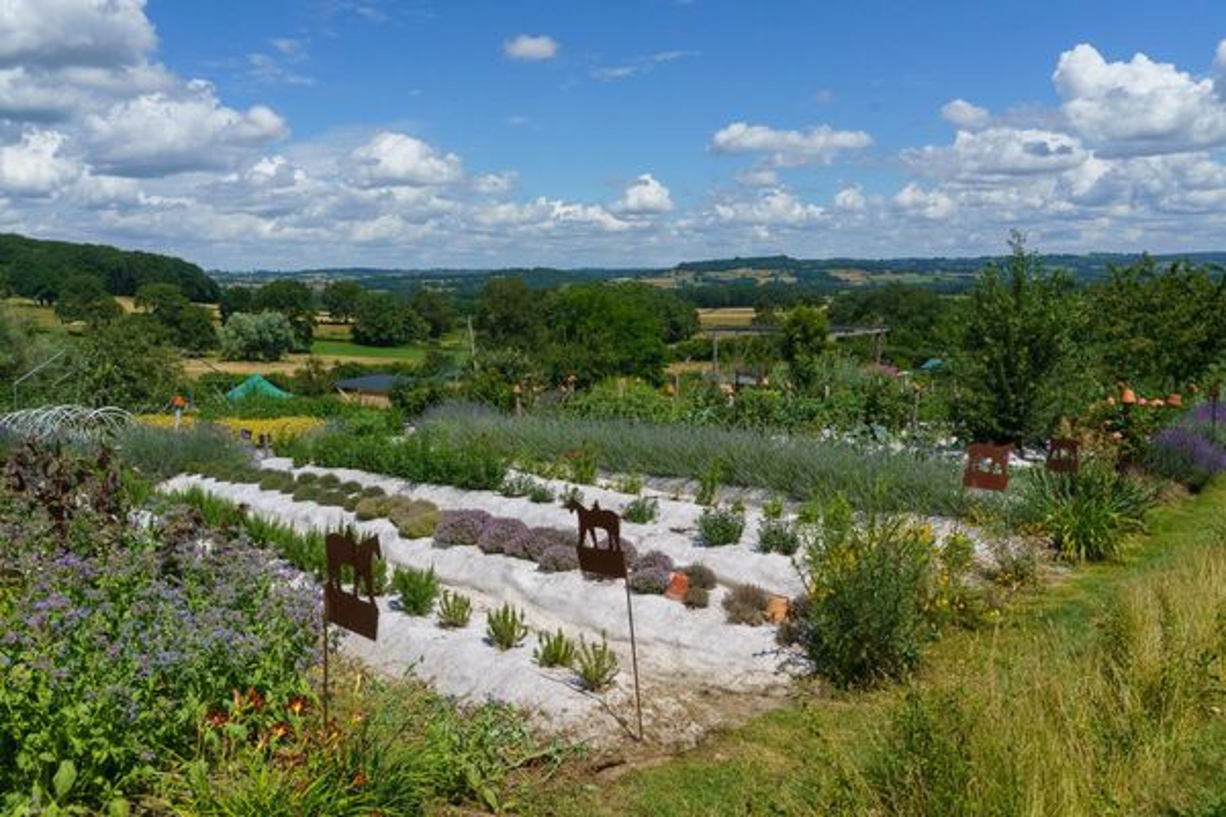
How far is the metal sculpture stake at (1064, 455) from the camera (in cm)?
893.0
